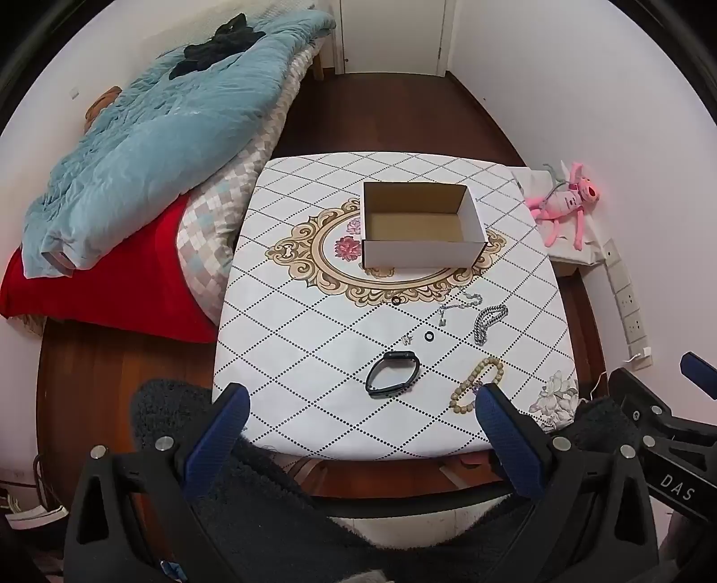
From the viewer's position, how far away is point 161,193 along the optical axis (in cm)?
36.6

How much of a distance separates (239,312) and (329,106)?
161.2 centimetres

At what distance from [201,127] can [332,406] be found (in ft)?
1.867

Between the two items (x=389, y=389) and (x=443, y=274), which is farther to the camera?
(x=443, y=274)

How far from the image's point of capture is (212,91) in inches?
17.13

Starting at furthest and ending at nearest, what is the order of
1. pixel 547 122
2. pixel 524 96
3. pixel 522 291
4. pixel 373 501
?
pixel 524 96, pixel 547 122, pixel 522 291, pixel 373 501

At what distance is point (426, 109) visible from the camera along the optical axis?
1.388m

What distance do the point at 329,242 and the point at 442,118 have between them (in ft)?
4.858

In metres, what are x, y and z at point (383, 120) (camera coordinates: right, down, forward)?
(0.128, -1.048, 1.316)

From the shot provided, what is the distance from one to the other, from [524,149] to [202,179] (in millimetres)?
1364

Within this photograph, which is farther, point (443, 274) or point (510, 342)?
point (443, 274)

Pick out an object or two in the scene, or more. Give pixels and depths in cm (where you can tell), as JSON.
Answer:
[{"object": "black wristband", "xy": [392, 374], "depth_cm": 35.0}, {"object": "blue quilt", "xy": [148, 134]}, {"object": "thick silver chain", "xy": [490, 320]}, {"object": "open empty cardboard box", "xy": [421, 224], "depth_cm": 44.2}, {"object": "small table", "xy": [313, 403], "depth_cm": 33.6}, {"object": "dark wood floor", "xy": [395, 112], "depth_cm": 136.2}]

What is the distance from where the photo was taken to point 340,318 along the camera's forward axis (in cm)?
38.2

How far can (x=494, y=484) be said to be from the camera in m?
0.330

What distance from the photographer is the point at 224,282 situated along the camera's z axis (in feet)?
1.476

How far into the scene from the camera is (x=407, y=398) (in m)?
0.337

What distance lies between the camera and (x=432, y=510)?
0.962 feet

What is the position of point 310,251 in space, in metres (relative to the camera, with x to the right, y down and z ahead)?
(-0.080, -0.084, 0.427)
